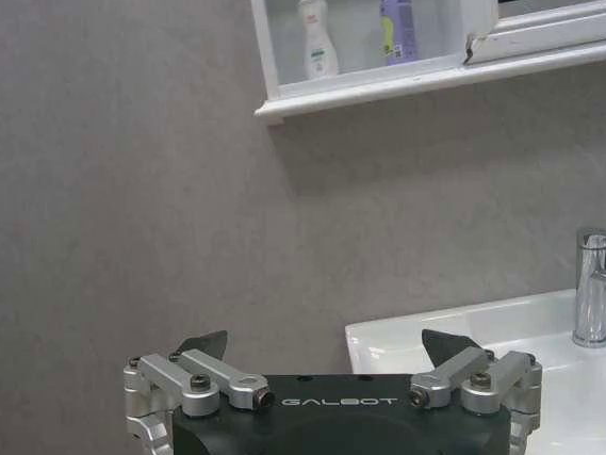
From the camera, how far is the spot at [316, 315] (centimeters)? approximately 70.9 cm
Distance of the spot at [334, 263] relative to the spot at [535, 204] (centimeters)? approximately 33.7 cm
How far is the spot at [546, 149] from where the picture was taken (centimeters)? approximately 66.0 cm
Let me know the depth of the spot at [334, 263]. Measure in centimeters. approximately 69.7 cm
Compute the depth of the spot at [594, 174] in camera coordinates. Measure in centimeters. approximately 66.6 cm
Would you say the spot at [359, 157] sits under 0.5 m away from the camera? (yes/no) no
